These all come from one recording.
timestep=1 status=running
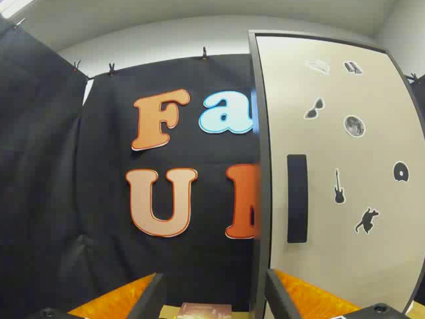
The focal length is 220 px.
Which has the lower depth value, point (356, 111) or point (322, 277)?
point (322, 277)
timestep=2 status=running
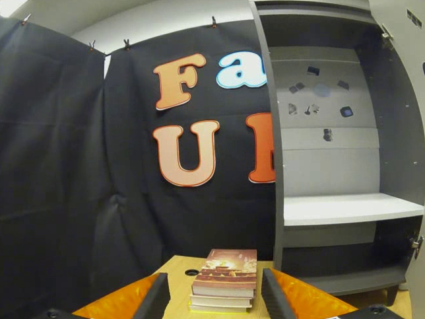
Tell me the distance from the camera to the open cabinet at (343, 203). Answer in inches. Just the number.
18.7
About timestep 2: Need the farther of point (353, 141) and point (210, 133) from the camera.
point (210, 133)
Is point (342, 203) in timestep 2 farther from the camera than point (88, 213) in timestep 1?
nope
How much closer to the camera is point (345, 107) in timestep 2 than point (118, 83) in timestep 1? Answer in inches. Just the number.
14.7
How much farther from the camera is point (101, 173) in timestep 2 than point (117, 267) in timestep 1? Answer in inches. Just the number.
6.5
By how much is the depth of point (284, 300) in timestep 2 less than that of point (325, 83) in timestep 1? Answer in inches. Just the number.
10.5
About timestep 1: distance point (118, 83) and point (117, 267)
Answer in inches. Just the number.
41.4
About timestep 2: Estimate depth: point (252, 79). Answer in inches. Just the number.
34.5
